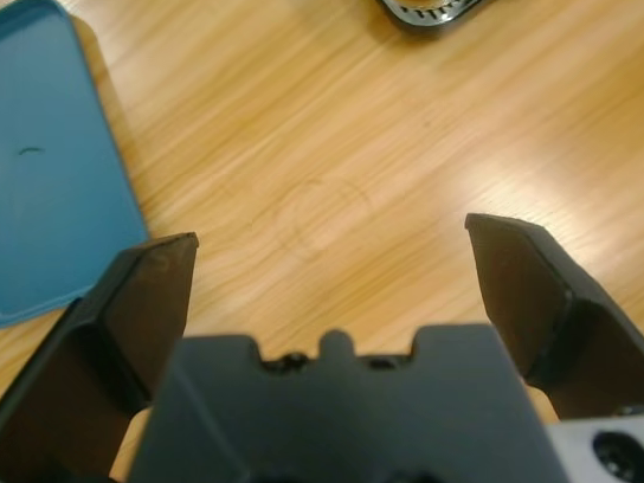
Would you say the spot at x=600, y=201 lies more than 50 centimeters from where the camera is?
no

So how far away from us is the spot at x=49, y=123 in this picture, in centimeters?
27.8 centimeters

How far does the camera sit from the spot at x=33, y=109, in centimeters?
28.0 centimeters

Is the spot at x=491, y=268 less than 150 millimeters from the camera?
yes

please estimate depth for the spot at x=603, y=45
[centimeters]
23.4 centimeters

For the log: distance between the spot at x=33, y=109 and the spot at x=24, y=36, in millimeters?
60 millimeters

